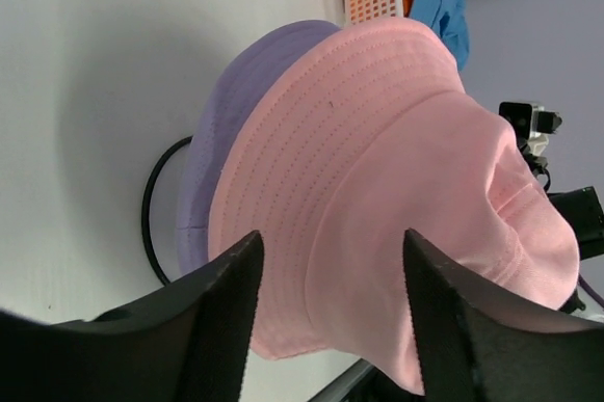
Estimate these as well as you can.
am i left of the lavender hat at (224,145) No.
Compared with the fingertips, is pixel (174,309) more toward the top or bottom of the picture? Bottom.
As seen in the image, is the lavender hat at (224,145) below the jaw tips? No.
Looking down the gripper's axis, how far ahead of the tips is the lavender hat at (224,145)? 6.0 centimetres.
